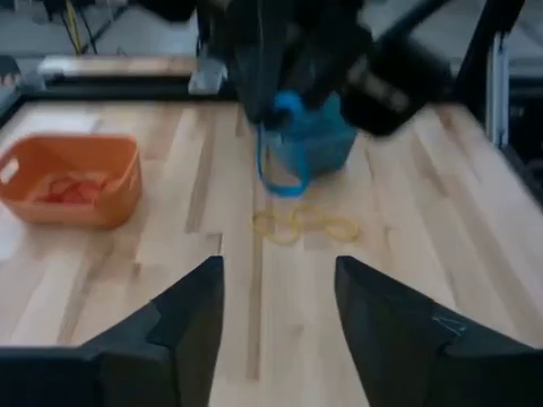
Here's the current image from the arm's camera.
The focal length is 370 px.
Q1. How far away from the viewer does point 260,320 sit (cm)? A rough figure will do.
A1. 33

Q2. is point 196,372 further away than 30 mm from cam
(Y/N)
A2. Y

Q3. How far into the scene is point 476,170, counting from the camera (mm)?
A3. 489

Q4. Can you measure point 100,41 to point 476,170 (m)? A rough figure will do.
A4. 3.25

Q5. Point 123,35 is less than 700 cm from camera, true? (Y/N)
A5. Y

